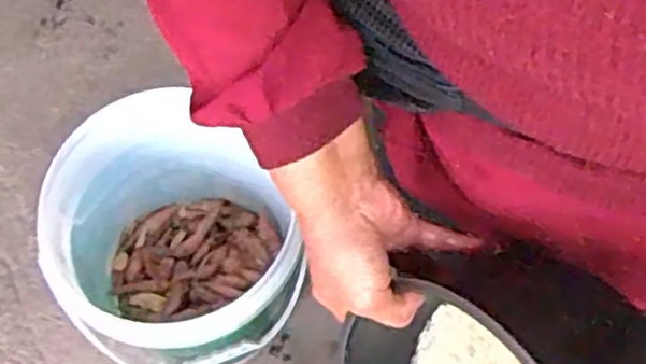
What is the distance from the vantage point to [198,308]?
1.13 m

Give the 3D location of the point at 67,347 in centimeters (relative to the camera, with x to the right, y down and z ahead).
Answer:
(-37.9, 24.4, 117.8)

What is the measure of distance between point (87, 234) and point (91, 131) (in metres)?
0.17

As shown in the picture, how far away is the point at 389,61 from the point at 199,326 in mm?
516

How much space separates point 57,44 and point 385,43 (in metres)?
1.09

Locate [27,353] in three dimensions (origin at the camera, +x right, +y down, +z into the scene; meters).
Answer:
(-0.434, 0.251, 1.166)

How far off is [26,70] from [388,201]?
106.3 centimetres

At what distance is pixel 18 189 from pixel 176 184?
0.998ft

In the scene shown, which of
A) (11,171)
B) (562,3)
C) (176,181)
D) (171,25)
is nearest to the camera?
(562,3)

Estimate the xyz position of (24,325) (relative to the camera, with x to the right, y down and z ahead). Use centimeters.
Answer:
(-44.4, 21.3, 117.9)

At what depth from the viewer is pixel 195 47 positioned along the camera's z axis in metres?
0.43

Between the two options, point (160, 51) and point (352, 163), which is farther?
point (160, 51)

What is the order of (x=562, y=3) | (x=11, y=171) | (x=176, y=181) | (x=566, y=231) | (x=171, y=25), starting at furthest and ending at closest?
(x=11, y=171) → (x=176, y=181) → (x=566, y=231) → (x=171, y=25) → (x=562, y=3)

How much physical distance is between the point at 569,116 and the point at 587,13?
64mm

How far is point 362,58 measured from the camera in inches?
17.65

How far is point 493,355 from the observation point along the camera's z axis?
56.4 centimetres

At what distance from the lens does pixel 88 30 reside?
4.587 ft

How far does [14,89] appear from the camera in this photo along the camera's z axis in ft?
4.42

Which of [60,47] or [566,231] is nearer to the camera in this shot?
[566,231]

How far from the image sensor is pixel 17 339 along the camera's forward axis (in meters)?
1.17

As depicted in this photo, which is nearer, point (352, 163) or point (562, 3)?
point (562, 3)

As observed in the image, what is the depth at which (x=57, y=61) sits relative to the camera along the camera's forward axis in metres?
1.37

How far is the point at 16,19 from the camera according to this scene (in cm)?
140.4
